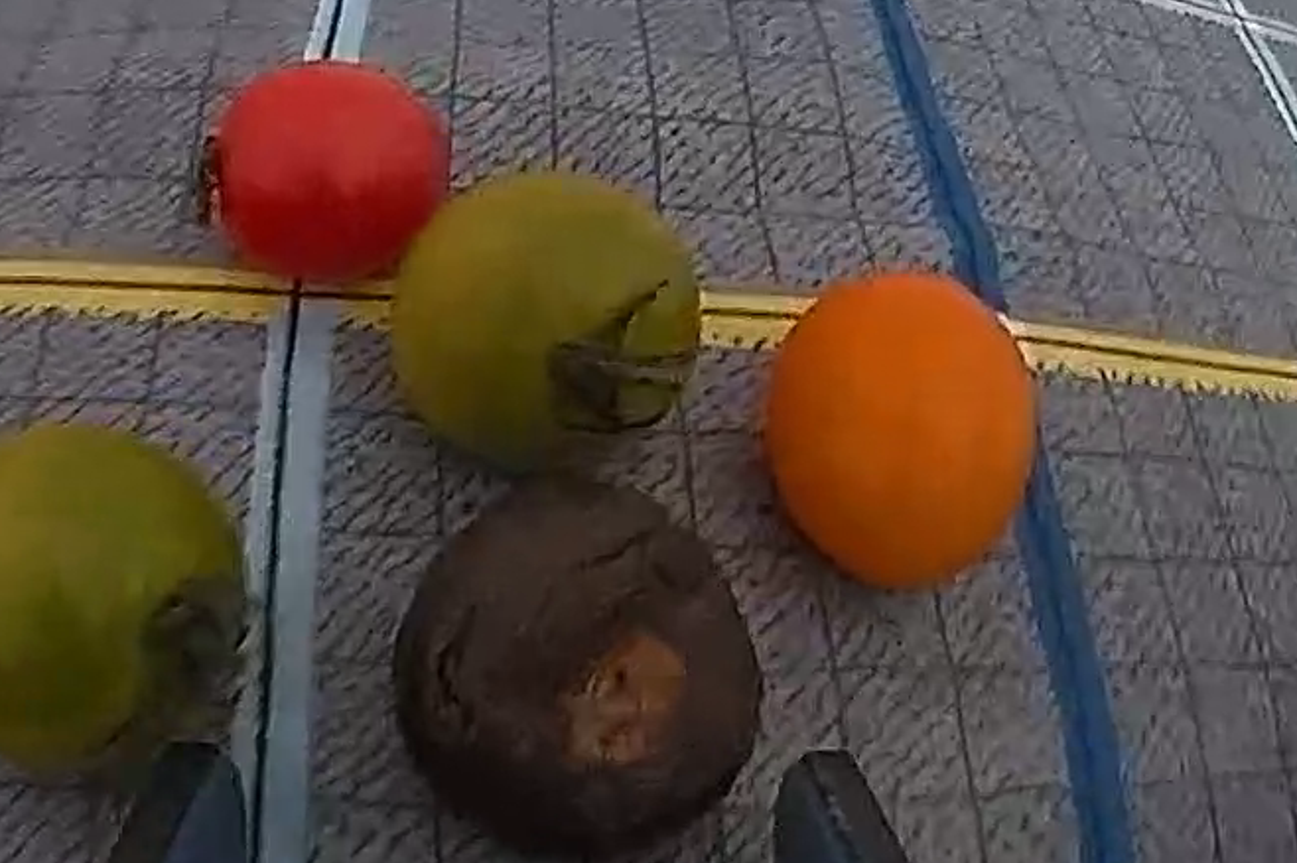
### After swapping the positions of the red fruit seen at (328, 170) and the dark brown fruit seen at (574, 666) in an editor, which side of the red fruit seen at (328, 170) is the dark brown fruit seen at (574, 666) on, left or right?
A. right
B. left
B

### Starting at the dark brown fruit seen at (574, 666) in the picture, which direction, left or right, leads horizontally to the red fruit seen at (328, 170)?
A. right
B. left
B

